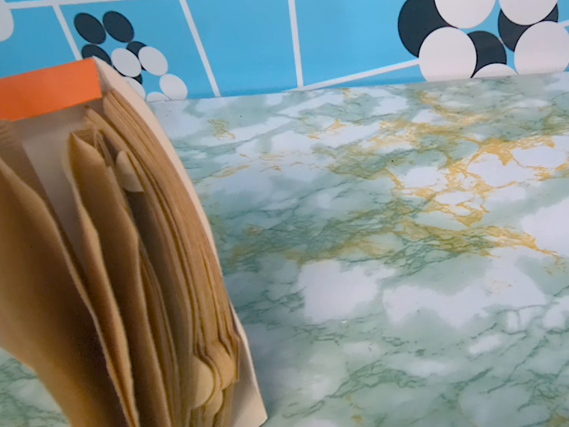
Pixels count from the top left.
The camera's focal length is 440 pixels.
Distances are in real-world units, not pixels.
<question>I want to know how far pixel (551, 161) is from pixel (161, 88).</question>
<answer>15.2 inches</answer>
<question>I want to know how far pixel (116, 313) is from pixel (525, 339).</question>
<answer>6.5 inches</answer>
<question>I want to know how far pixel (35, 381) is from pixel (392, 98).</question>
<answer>11.4 inches</answer>
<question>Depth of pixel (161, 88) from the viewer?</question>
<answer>20.1 inches</answer>
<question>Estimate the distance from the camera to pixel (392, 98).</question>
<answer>14.8 inches</answer>
